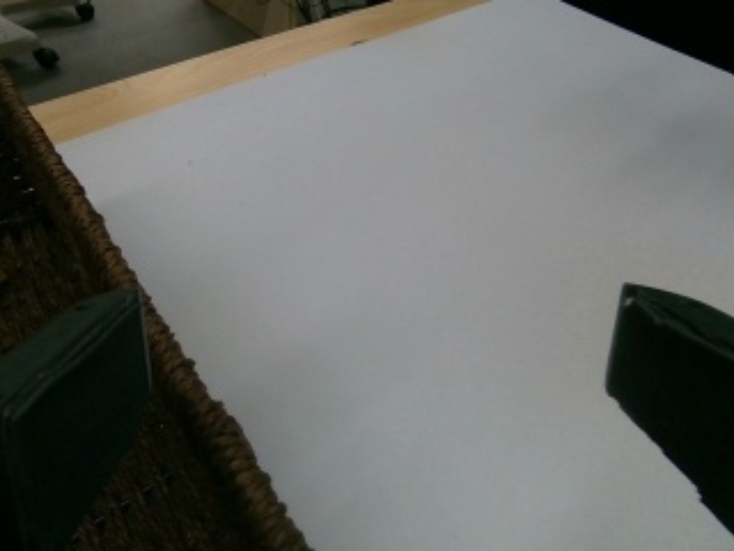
### Report the point-to-point distance between the spot at (514, 501) and the spot at (608, 281). [millimeters] Number only.
157

### Distance of the spot at (556, 382) from camera < 400 mm? Yes or no?
yes

### Estimate the distance from the camera to the spot at (569, 441). [millimeters] Number only.
237

### From the viewpoint of this shot, is the spot at (608, 281) under 520 mm away? Yes or no?
yes

### nearer the camera? the spot at (514, 501) or the spot at (611, 118)
spot at (514, 501)

